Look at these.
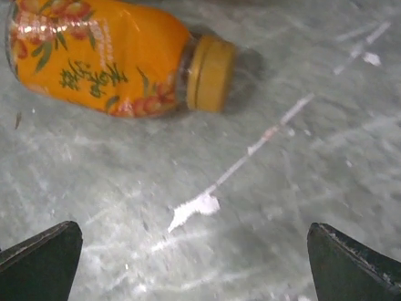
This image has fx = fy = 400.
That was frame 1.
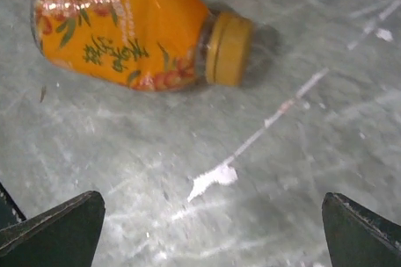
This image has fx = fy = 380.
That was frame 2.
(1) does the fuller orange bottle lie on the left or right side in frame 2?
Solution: Left.
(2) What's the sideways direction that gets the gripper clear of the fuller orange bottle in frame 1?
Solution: Right.
